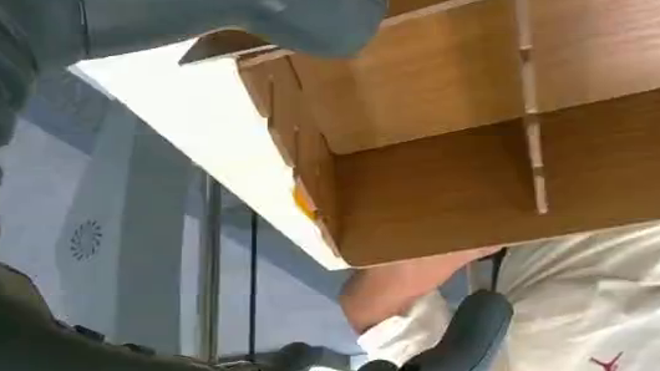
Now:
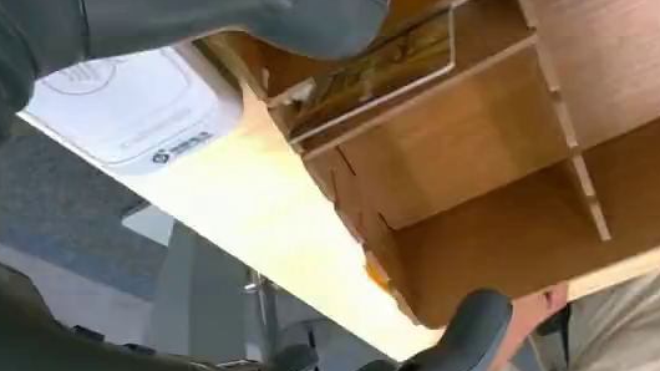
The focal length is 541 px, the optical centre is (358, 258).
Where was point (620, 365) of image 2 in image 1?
[538, 311]
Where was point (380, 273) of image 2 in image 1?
[307, 201]
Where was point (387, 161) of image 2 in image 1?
[338, 80]
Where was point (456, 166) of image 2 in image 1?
[410, 101]
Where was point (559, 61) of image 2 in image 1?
[538, 14]
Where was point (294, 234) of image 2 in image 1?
[236, 130]
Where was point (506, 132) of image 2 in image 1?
[469, 76]
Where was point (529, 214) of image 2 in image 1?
[474, 169]
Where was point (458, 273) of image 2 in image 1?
[390, 215]
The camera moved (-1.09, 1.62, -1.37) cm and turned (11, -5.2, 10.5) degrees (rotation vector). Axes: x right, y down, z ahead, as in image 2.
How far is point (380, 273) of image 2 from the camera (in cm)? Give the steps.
In image 1: (307, 201)
Lens distortion: small
Corrected for the turn = (307, 201) rotated by (-11, 5.2, -10.5) degrees = (356, 310)
Parallax in y = 310 - 273 = 37 px
Pixels from centre = 310 - 258 = 52 px
Depth = (focal length * move down - pixels from centre * move ahead) / parallax = (541 * 1.62 - 52 * (-1.37)) / 37 = (876.42 - (-71.24)) / 37 = 947.66 / 37 = 25.6 cm
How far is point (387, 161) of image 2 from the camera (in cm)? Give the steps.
In image 1: (338, 80)
Lens distortion: small
Corrected for the turn = (338, 80) rotated by (-11, 5.2, -10.5) degrees = (365, 191)
Parallax in y = 191 - 161 = 30 px
Pixels from centre = 191 - 258 = -67 px
Depth = (focal length * move down - pixels from centre * move ahead) / parallax = (541 * 1.62 - (-67) * (-1.37)) / 30 = (876.42 - 91.79) / 30 = 784.63 / 30 = 26.2 cm
